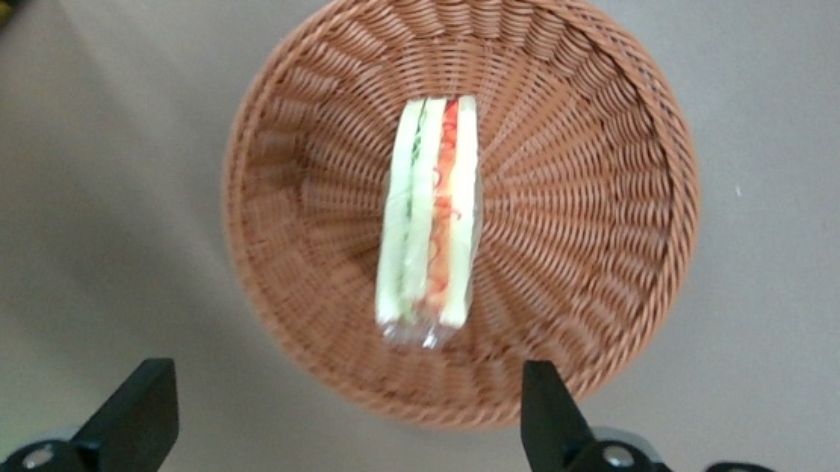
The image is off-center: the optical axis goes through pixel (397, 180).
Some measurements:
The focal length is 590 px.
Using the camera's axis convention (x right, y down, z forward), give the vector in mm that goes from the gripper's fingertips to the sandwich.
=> (29, -30, 156)
